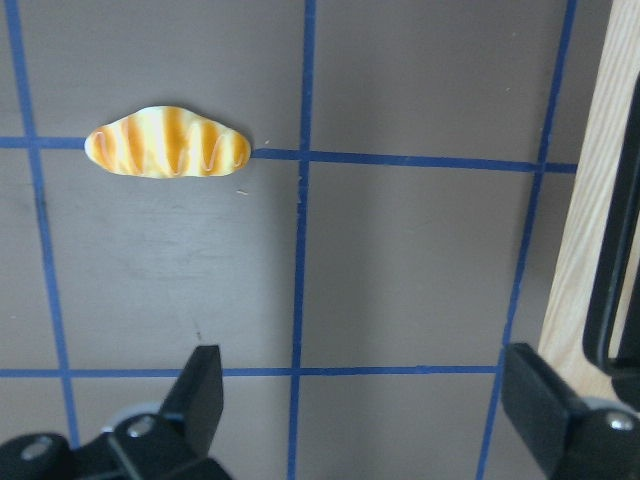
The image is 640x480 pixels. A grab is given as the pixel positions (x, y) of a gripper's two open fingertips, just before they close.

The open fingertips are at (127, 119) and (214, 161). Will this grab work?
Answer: No

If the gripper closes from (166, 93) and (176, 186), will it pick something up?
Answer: Yes

